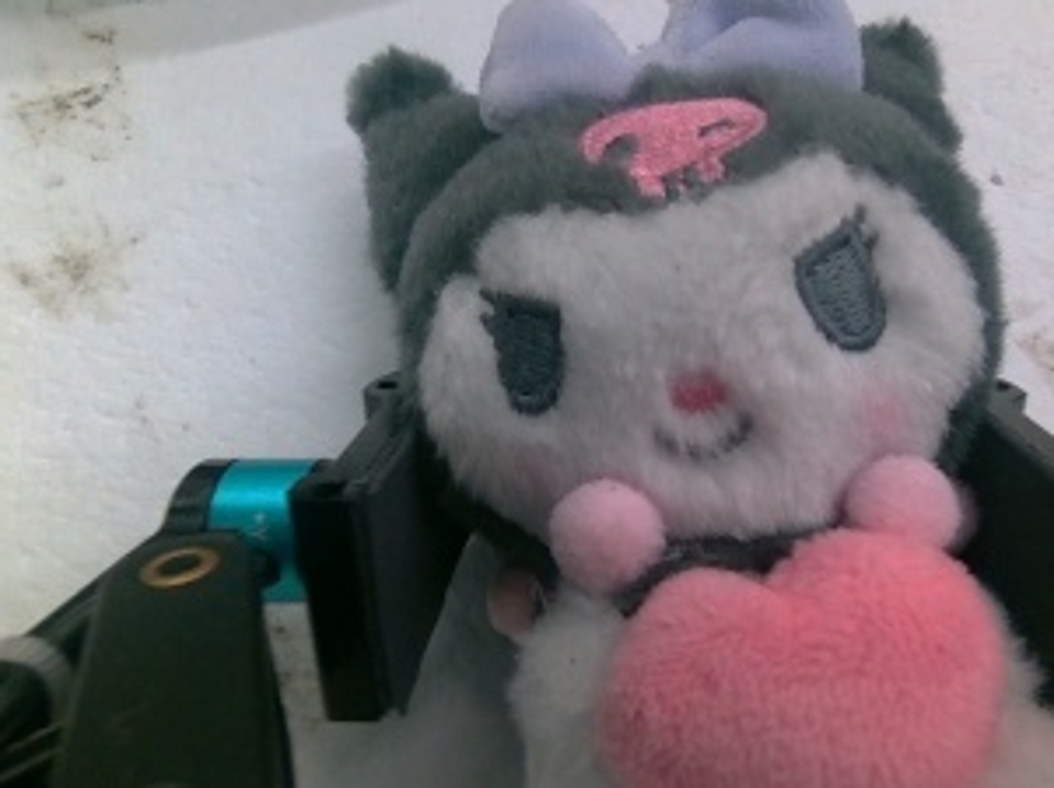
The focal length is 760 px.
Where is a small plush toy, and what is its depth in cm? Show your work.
Location: (684, 257)
Edge pixels: (489, 513), (995, 369)
Span in the image = sqrt((995 - 489)^2 + (513 - 369)^2) = 526 px
Real span: about 5.3 cm
Depth = focal length * real span / span in the image = 760 * 5.3 / 526 = 7.7 cm
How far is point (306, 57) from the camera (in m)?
0.15
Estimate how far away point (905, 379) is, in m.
0.07
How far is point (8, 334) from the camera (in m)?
0.12
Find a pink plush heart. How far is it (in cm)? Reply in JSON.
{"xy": [800, 702], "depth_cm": 5.5}
